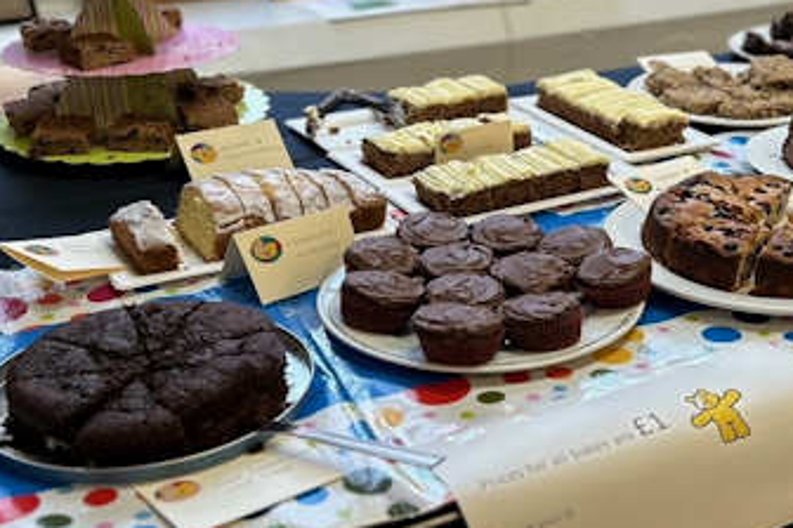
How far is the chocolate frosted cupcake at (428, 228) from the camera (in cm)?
113.3
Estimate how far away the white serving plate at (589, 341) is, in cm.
96.6
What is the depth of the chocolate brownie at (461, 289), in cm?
99.7
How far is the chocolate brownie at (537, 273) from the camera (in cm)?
102.7
